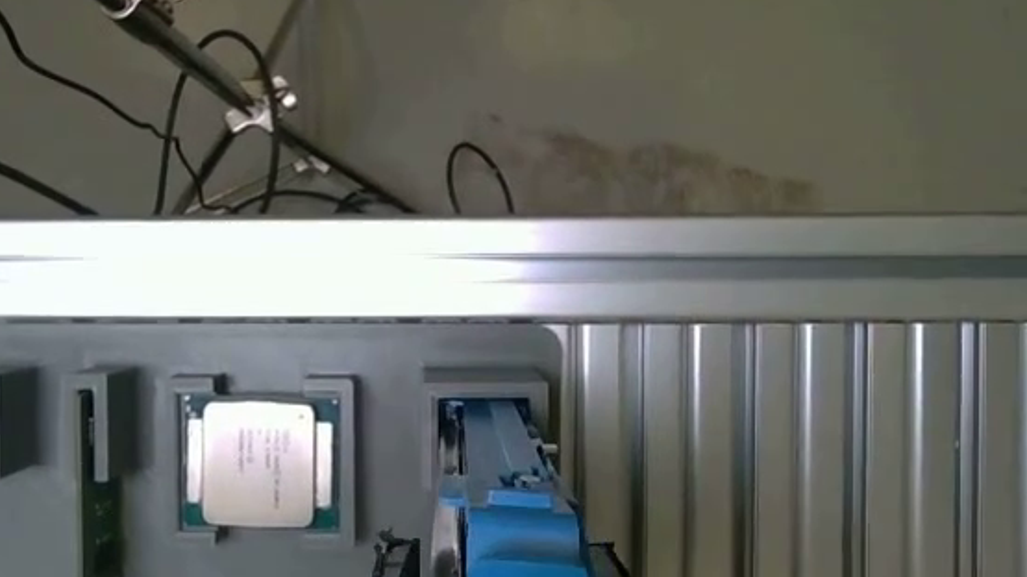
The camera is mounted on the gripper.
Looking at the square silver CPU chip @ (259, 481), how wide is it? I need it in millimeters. The width of the square silver CPU chip @ (259, 481) is 38 millimeters.
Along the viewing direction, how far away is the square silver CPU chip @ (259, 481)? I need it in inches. From the lens, the square silver CPU chip @ (259, 481) is about 9.5 inches away.
